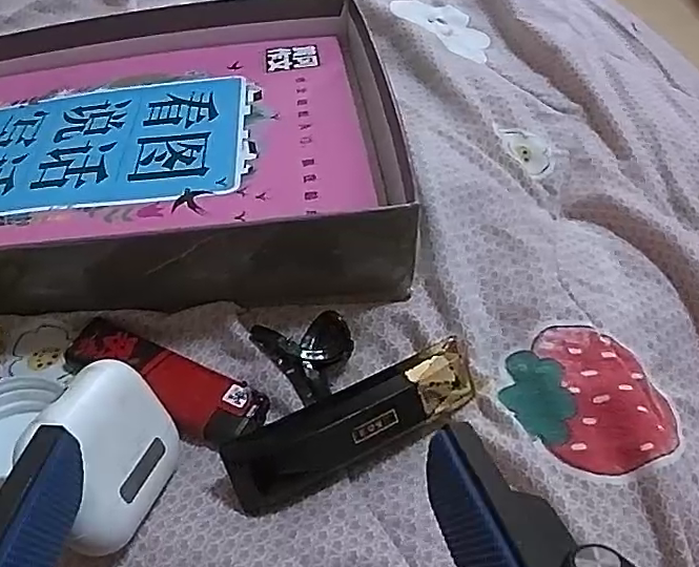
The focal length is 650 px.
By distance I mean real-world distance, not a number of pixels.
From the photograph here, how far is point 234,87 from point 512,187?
6.44 inches

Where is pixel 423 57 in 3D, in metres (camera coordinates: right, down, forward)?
(0.045, -0.131, 0.360)

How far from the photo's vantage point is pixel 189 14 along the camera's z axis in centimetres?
37.6

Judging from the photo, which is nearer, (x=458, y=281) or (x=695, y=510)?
(x=695, y=510)

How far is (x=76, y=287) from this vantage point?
0.225 meters

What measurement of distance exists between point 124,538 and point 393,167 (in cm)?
17.7

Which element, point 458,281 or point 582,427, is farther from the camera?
point 458,281

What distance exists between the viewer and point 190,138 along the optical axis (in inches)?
12.24

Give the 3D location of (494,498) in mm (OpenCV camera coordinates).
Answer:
(23, 33, 95)

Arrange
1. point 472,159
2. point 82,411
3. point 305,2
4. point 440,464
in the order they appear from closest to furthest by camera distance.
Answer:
point 440,464 < point 82,411 < point 472,159 < point 305,2

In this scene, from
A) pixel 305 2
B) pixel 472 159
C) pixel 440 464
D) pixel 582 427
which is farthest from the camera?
pixel 305 2

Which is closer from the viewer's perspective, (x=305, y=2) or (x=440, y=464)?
(x=440, y=464)

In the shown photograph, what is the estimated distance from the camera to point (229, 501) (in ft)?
0.624

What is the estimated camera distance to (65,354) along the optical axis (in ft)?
0.737

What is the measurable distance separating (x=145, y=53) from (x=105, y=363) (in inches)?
10.60

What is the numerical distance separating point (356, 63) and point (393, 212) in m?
0.164

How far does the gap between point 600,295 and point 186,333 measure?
0.160 meters

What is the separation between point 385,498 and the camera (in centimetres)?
18.8

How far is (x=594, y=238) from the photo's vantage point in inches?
10.63

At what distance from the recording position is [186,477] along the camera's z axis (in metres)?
0.194

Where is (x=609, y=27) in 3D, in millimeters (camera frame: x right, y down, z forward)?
(203, -190, 436)

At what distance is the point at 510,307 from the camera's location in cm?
23.5
